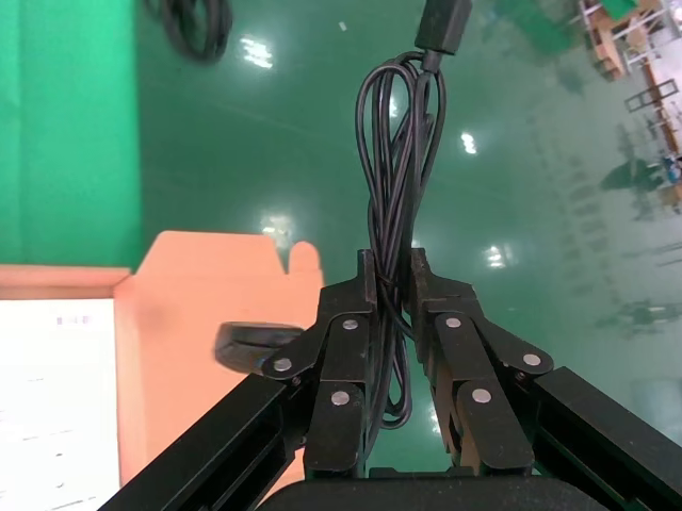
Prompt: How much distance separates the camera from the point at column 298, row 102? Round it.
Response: 78cm

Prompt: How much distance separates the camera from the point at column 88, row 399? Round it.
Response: 46cm

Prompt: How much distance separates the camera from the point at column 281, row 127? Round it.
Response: 74cm

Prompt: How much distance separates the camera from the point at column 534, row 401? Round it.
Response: 9cm

